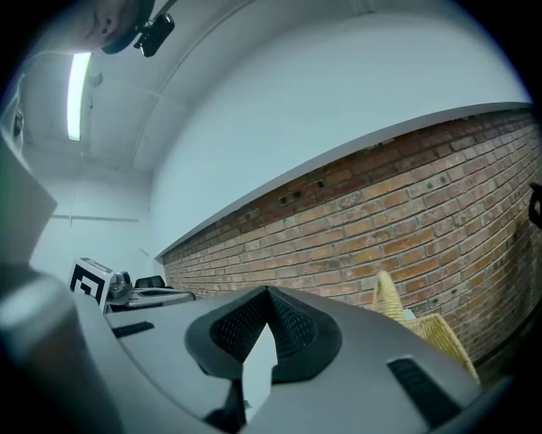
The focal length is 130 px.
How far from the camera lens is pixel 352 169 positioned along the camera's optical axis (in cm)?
47.1

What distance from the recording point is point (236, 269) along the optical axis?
788 millimetres

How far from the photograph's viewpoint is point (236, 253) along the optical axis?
793 mm

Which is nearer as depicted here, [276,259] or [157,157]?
[276,259]

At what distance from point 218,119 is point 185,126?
33.36 inches

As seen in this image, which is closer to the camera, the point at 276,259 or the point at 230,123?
the point at 276,259

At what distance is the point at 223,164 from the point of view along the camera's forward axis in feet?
2.257

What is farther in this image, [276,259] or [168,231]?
[168,231]

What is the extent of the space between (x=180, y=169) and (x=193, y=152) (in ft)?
0.856

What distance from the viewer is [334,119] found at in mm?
382

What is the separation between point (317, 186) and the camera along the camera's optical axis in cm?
55.2

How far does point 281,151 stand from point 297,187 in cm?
18.8

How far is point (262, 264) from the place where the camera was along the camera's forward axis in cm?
68.5

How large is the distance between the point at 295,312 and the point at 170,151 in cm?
220.0

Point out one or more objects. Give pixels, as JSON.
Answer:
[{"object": "basket", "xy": [423, 327]}]

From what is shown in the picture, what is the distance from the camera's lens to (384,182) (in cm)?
40.1

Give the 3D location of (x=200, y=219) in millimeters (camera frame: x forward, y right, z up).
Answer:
(791, -456, 17)

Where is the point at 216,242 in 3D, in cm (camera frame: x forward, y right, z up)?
(91.1, -39.4, -14.5)
